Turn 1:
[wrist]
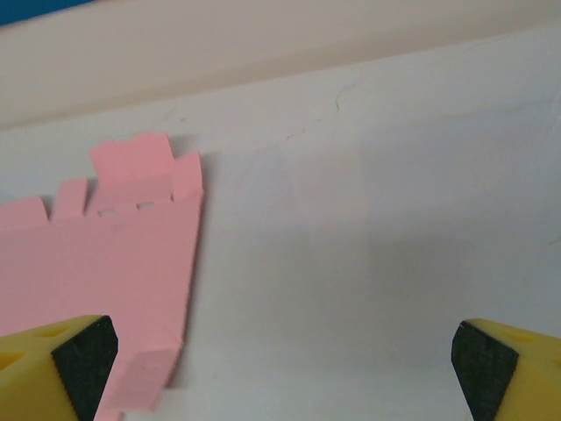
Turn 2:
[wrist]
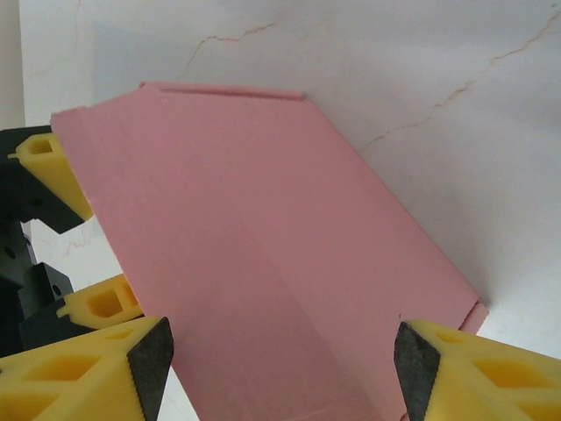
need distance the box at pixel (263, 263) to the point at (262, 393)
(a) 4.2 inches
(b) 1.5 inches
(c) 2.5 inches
b
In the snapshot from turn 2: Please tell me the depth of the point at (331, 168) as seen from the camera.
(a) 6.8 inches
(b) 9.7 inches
a
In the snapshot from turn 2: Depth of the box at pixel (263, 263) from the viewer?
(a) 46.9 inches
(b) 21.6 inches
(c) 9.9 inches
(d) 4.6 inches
d
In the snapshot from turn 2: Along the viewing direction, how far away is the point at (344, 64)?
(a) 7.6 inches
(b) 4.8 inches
a
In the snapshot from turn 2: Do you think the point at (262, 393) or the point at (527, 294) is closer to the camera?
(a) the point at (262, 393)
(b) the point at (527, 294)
a
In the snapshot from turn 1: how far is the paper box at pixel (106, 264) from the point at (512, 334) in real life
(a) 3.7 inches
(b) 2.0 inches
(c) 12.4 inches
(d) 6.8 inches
c
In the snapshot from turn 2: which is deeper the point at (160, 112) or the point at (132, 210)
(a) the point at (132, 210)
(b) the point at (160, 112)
b
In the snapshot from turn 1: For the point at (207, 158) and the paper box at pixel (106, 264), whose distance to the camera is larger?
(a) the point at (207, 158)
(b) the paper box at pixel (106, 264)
a
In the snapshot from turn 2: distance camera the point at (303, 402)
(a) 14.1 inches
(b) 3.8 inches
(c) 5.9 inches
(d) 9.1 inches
b
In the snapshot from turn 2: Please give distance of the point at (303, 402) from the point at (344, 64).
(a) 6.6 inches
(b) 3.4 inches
a
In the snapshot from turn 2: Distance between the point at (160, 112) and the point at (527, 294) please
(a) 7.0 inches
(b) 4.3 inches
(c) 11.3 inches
a
